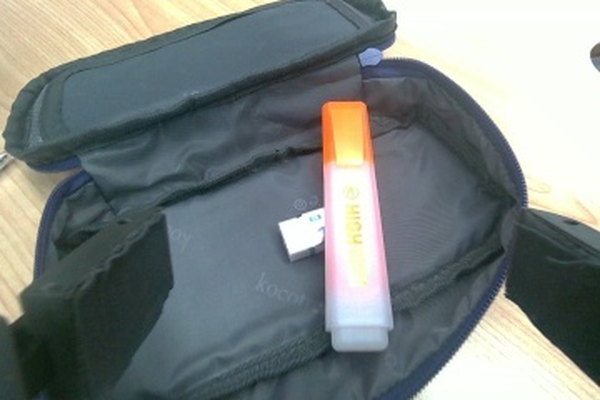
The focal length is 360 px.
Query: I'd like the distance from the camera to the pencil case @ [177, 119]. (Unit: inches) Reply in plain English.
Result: From the viewpoint of this photo, the pencil case @ [177, 119] is 7.2 inches away.
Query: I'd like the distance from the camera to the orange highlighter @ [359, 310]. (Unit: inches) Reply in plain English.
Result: From the viewpoint of this photo, the orange highlighter @ [359, 310] is 5.2 inches away.
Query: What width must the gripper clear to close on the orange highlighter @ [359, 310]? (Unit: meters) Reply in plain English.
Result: The true width of the orange highlighter @ [359, 310] is 0.023 meters.
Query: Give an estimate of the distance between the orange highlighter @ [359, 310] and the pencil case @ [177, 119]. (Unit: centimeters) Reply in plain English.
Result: In the real scene, the orange highlighter @ [359, 310] and the pencil case @ [177, 119] are separated by 12.8 centimeters, point to point.
